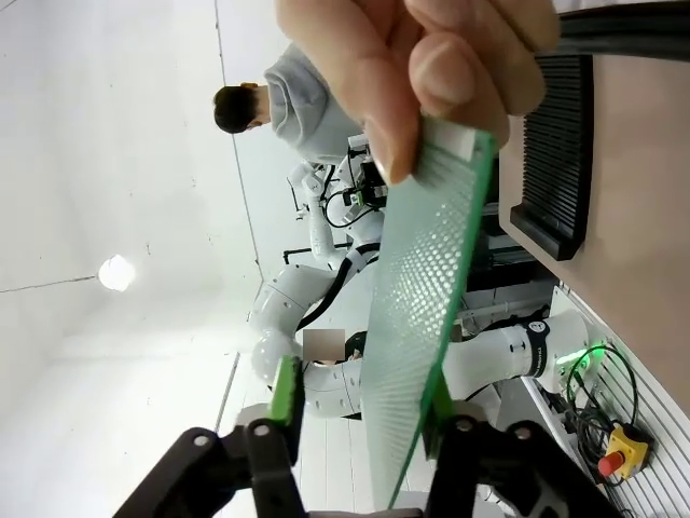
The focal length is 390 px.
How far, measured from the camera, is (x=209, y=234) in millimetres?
5234

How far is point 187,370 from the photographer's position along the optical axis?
13.281ft

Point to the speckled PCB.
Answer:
[427, 292]

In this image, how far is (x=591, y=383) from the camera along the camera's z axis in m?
0.708

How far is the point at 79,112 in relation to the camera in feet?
13.317

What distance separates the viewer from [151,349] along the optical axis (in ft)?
14.304

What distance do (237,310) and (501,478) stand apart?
525.5 cm

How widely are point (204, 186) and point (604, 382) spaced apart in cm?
505.5

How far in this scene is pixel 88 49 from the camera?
3.693 meters

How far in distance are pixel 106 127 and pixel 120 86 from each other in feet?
1.934

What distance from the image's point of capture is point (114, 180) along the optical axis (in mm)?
4619

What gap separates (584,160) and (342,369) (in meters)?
0.566

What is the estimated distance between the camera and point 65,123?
4.067 m

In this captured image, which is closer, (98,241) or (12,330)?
(12,330)

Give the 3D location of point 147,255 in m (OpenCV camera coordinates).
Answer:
(-2.930, -0.177, 5.215)

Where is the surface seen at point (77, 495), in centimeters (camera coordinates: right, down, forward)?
(-244.5, 207.9, 246.2)

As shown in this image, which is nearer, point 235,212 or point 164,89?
point 164,89

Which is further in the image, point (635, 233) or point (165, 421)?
point (165, 421)
